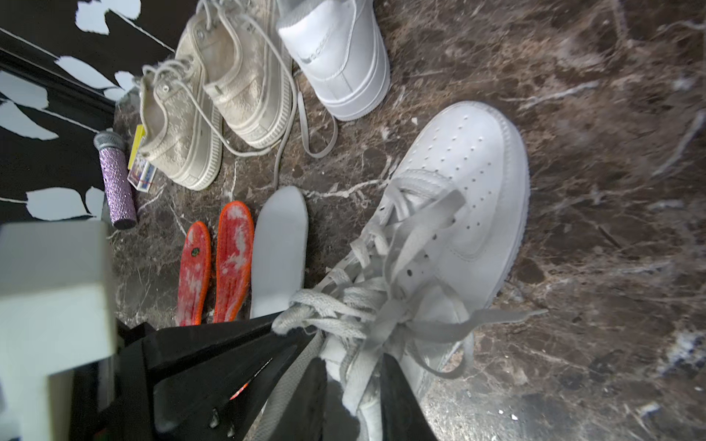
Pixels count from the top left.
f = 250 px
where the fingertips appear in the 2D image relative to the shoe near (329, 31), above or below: below
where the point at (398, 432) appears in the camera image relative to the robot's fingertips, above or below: below
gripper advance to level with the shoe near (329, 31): 157 millimeters
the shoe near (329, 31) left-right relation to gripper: left
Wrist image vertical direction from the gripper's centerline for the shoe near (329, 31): up
